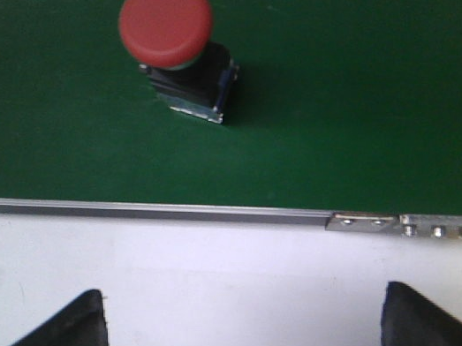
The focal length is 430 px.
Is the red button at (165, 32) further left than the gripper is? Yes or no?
yes

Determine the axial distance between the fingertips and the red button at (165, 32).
roughly 7.5 centimetres

